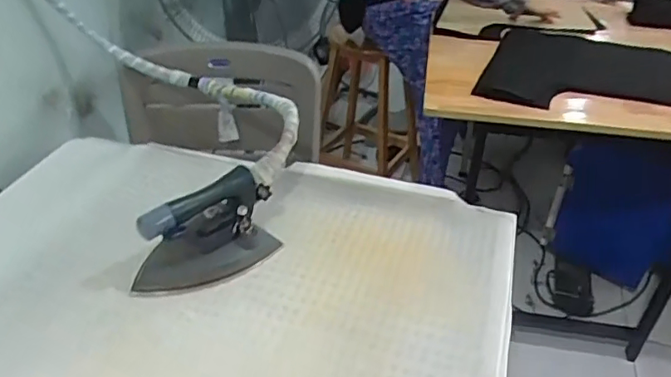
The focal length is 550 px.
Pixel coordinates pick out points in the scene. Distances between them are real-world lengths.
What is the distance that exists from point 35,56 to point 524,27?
1.260m

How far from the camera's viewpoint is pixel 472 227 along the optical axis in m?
0.838

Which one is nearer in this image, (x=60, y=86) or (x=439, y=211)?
(x=439, y=211)

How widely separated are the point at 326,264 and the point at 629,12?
1388mm

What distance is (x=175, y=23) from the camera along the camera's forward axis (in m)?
1.230

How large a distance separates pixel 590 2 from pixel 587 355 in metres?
1.088

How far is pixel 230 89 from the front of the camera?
3.440ft

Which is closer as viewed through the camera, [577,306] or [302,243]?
[302,243]

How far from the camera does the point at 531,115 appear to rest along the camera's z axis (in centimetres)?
121.3

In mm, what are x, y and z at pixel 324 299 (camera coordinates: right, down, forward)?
(-14, 143, 712)

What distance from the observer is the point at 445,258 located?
30.87 inches

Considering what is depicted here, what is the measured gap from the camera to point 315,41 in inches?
99.83

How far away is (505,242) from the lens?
81.7 cm

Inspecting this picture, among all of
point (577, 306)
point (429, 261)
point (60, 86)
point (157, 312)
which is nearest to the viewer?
point (157, 312)

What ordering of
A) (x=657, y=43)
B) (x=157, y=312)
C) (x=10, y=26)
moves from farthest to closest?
(x=657, y=43), (x=10, y=26), (x=157, y=312)

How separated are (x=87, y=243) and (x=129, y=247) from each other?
0.059m

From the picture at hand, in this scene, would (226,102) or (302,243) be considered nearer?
(302,243)

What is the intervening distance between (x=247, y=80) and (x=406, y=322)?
686mm

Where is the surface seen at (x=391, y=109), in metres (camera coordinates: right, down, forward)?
(0.282, -0.399, 2.773)

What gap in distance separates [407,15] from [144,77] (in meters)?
0.956

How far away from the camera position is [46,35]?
104.6cm

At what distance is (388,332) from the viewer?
2.209 feet

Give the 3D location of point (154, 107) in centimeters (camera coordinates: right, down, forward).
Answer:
(-37.7, -16.8, 114.7)
